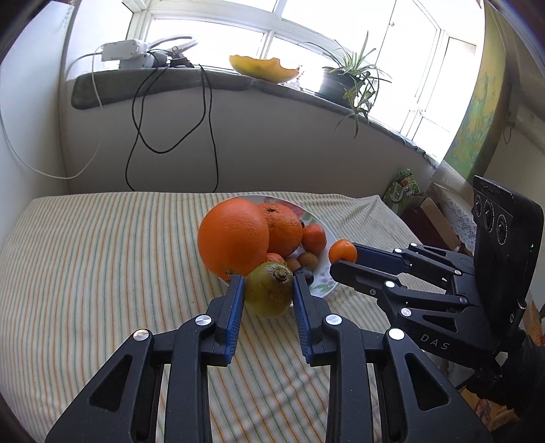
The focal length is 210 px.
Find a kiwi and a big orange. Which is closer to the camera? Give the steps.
Kiwi: at (307, 259), depth ≈ 24.7 cm
Big orange: at (233, 231), depth ≈ 16.2 cm
Depths: 16.2 < 24.7
Answer: big orange
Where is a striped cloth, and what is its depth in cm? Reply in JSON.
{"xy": [93, 268], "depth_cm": 17.4}
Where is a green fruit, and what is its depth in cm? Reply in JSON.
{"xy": [269, 285], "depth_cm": 11.1}
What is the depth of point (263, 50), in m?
0.885
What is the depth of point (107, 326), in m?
0.138
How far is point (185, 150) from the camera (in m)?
0.448
